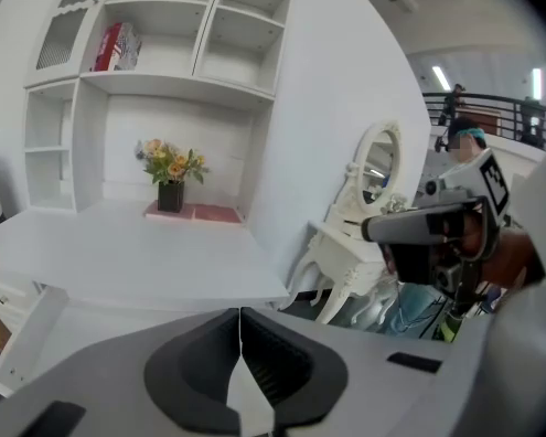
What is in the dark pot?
yellow and orange flowers

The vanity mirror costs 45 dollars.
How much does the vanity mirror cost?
45 dollars

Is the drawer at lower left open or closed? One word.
open

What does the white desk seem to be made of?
painted wood

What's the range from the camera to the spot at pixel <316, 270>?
128.5 cm

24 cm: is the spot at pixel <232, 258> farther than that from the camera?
yes

